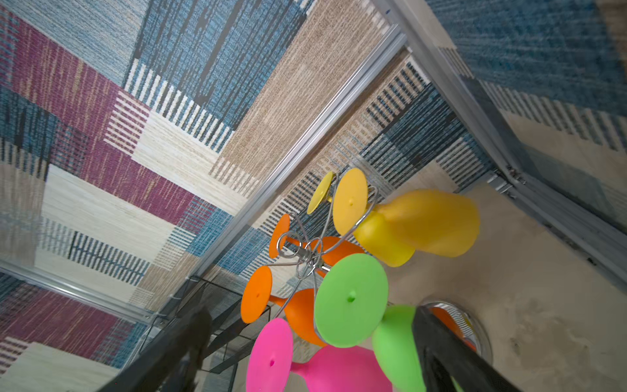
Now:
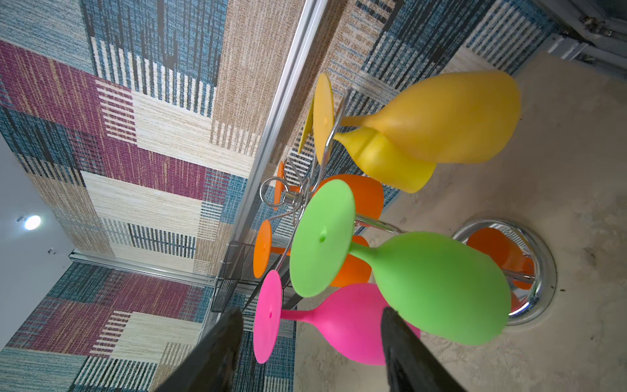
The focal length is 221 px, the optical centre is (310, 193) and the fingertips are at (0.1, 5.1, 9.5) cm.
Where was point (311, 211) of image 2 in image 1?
[338, 272]
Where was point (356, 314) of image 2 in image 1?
[348, 375]
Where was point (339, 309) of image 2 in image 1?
[331, 368]
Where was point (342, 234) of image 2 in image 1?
[374, 301]
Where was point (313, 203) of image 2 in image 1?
[341, 266]
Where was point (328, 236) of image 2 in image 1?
[358, 298]
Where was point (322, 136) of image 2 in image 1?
[345, 211]
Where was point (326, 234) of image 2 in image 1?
[355, 295]
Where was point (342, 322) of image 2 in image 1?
[332, 380]
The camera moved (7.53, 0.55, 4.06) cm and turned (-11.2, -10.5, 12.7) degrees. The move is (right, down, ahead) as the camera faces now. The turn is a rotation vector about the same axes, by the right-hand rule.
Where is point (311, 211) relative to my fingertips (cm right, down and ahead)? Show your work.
In image 1: (338, 272)
Lens distortion: small
Without the rotation = (338, 272) rotated by (11.2, 10.5, -12.7) degrees = (390, 216)
Disparity in x = 390 - 311 = 79 px
Pixels from centre = 390 - 310 = 80 px
Depth = (focal length × move right - pixels from centre × move ahead) / disparity = (221 × 7.53 - 80 × 4.06) / 79 = (1664.13 - 324.8) / 79 = 1339.33 / 79 = 17.0 cm
Right of the camera ≈ 0.1 cm
Down from the camera ≈ 1.2 cm
Offset = (right, down, depth) - fingertips = (0.1, 1.2, 17.0) - (0.1, 5.1, 9.5) = (0.0, -3.9, 7.5) cm
Between the fingers? no
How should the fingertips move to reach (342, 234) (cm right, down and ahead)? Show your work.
In image 1: (374, 301)
Lens distortion: small
Without the rotation = (374, 301) rotated by (11.2, 10.5, -12.7) degrees = (433, 237)
Disparity in x = 433 - 342 = 91 px
Pixels from centre = 433 - 310 = 123 px
Depth = (focal length × move right - pixels from centre × move ahead) / disparity = (221 × 7.53 - 123 × 4.06) / 91 = (1664.13 - 499.38) / 91 = 1164.75 / 91 = 12.8 cm
Right of the camera ≈ 1.8 cm
Down from the camera ≈ 2.2 cm
Offset = (right, down, depth) - fingertips = (1.8, 2.2, 12.8) - (0.1, 5.1, 9.5) = (1.7, -2.9, 3.3) cm
Between the fingers? no
